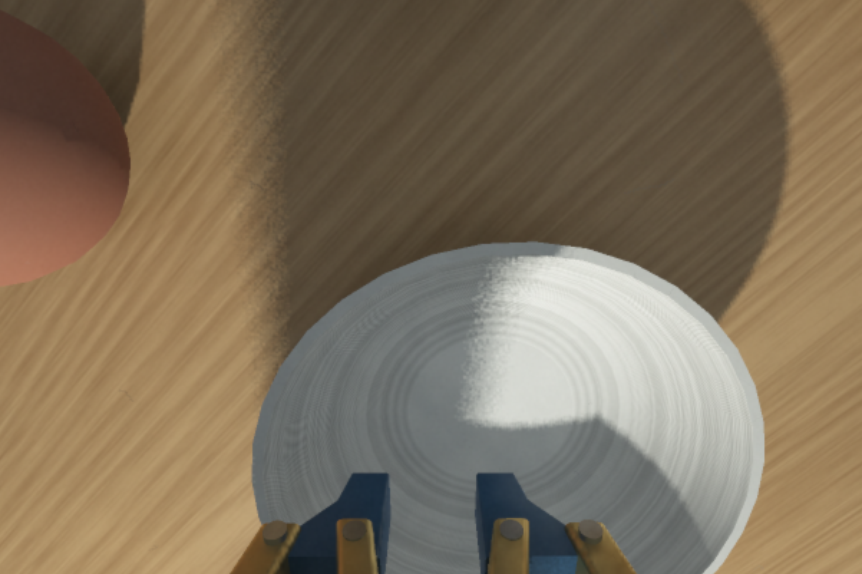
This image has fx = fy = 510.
Q1. For the gripper to line up with the point at (713, 182), what vertical move in the gripper's own frame is needed, in cm?
A1. up 5.9

Q2. To center the point at (656, 29) on the gripper's axis, what sideways and vertical motion is required, in cm?
A2. right 6.4, up 10.2

Q3. In the approach direction, what's the distance between the fingertips and the bowl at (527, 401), in cm? Number only.
A3. 6.0

Q4. Determine the displacement, expressed in the gripper frame, that brings the fingertips to the point at (565, 520). (in cm)
A4. right 4.8, down 6.0, forward 4.9

Q5. How far is the point at (713, 182) in front of your fingers, counting only the gripper's forward direction, in cm? Number only.
A5. 6.9

Q6. What lateral correction lines the TCP up with the bowl, in cm?
A6. right 3.3

Q7. The point at (713, 182) on the left side of the tool? True or false?
A7. False

